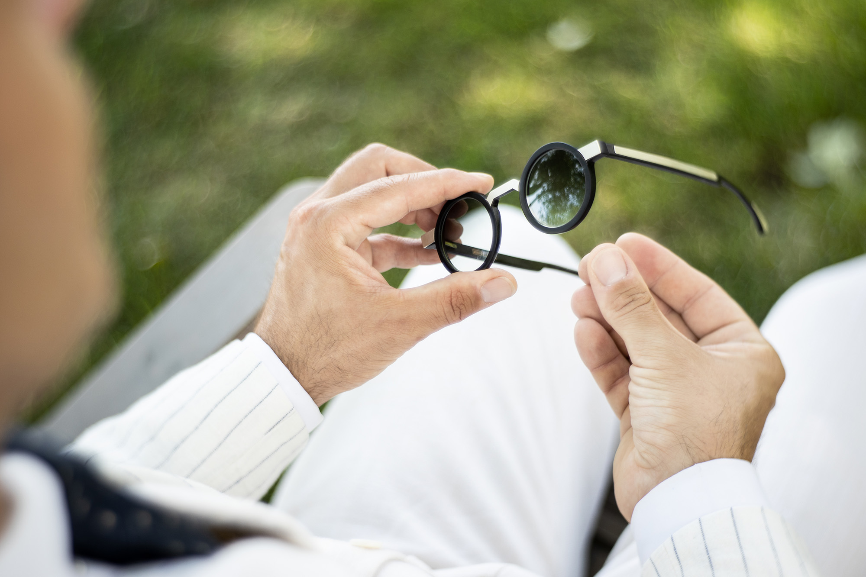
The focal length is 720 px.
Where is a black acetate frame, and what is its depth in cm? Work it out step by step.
Location: (584, 208)
Edges: (423, 236), (714, 172)
Size in pixels = sqrt((714 - 423)^2 + (236 - 172)^2) = 298 px
Real size ≈ 15.2 cm
Distance from the camera = focal length * real size / size in pixels = 720 * 15.2 / 298 = 36.7 cm
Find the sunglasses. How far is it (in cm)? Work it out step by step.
Location: (545, 203)
Edges: (421, 239), (717, 174)
Size in pixels = sqrt((717 - 421)^2 + (239 - 174)^2) = 303 px
Real size ≈ 15.5 cm
Distance from the camera = focal length * real size / size in pixels = 720 * 15.5 / 303 = 36.8 cm
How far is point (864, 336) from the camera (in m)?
0.355
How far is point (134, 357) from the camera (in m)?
0.397
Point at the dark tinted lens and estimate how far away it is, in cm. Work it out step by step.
Location: (556, 188)
Edges: (549, 226), (563, 150)
Size in pixels = sqrt((563 - 549)^2 + (226 - 150)^2) = 77 px
Real size ≈ 3.9 cm
Distance from the camera = focal length * real size / size in pixels = 720 * 3.9 / 77 = 36.5 cm
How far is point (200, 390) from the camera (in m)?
0.349
